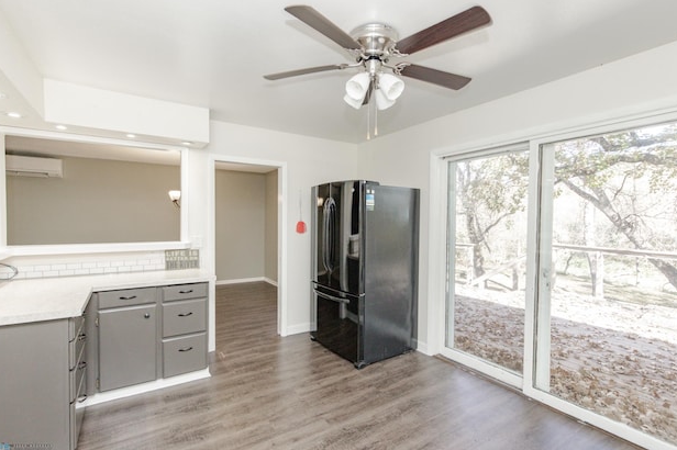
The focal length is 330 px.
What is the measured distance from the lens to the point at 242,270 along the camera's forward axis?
701 centimetres

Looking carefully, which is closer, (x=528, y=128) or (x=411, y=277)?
(x=528, y=128)

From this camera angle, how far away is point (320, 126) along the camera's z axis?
144 inches

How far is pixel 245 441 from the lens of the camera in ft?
6.76

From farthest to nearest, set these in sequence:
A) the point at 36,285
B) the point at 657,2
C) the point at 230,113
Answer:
the point at 230,113 > the point at 36,285 > the point at 657,2

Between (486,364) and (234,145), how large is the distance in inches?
132

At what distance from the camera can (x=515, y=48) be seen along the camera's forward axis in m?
1.97

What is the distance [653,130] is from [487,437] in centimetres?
221

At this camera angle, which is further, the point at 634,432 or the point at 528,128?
the point at 528,128

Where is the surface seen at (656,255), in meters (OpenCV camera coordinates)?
(1.98, 0.19, 2.03)

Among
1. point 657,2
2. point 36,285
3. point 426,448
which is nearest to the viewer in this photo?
point 657,2

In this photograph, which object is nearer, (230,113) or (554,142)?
(554,142)

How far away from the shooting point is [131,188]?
3.26m

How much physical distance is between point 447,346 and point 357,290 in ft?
3.82

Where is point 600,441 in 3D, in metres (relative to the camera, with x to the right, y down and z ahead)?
(1.67, 1.38, 2.07)

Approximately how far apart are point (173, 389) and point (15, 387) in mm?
1091

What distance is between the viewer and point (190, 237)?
331 cm

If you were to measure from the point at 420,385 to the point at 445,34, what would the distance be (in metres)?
2.59

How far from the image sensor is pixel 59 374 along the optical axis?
6.00 ft

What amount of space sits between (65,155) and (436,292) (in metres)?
3.71

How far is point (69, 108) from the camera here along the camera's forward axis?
2.49 meters

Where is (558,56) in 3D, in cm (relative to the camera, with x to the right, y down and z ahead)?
(138, -105, 205)

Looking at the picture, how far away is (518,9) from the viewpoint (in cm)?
160
